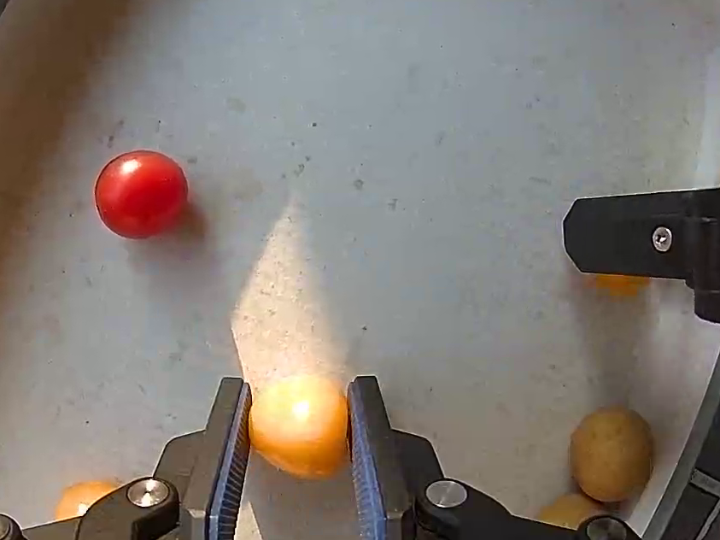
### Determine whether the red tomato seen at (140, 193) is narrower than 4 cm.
yep

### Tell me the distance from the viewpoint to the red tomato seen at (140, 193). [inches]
It's 4.4 in away.

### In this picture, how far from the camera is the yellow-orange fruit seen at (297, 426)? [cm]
About 10.5 cm.

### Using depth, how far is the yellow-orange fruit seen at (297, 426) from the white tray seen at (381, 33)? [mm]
Approximately 104 mm.

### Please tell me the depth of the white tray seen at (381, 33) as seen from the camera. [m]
0.136 m from the camera.

